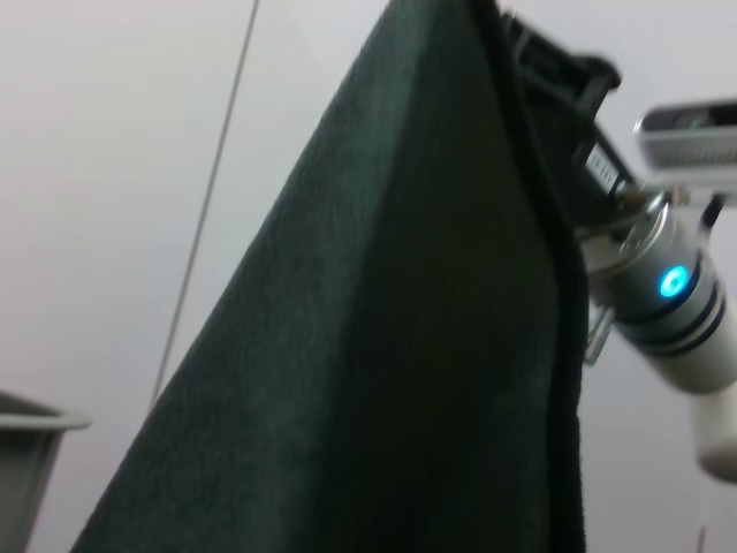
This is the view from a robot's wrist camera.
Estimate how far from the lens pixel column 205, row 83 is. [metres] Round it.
0.56 metres
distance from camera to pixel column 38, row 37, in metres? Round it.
0.44 metres
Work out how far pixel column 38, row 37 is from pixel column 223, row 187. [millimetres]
188 millimetres
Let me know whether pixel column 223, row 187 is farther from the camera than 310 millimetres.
Yes
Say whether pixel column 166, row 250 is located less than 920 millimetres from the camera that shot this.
Yes
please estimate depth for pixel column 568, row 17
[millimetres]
831 millimetres
